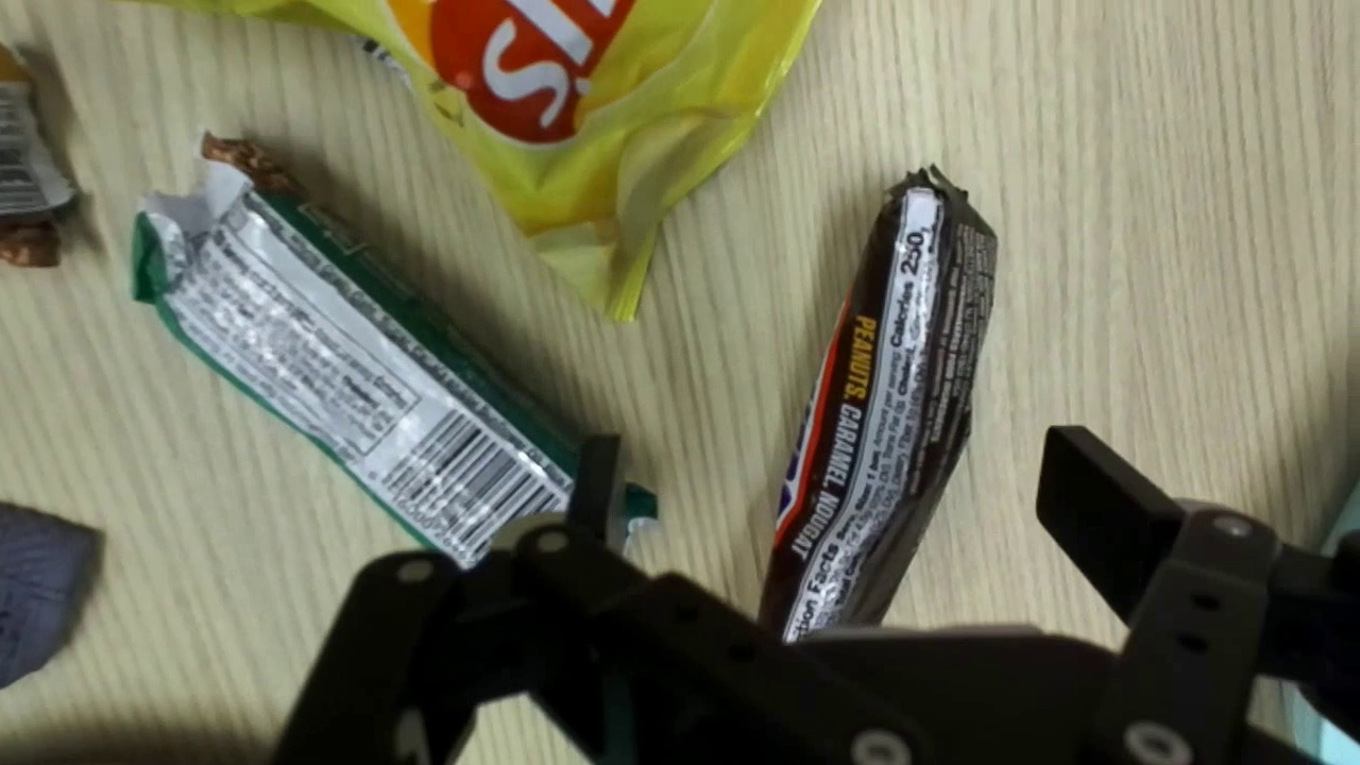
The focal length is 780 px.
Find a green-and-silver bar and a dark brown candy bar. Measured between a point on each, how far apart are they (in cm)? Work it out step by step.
Green-and-silver bar: at (360, 372), depth ≈ 16.4 cm
Dark brown candy bar: at (883, 413), depth ≈ 16.5 cm
Gap in the image plane ≈ 11.1 cm
Depth gap = 16.5 − 16.4 = 0.1 cm
Total distance = √(gap in the image plane² + depth gap²) = √(11.1² + 0.1²) = 11.1 cm
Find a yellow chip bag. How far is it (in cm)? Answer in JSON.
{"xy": [639, 117], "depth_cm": 14.4}
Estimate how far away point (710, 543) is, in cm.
20.0
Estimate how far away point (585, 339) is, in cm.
18.9
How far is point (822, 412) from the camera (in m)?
0.172
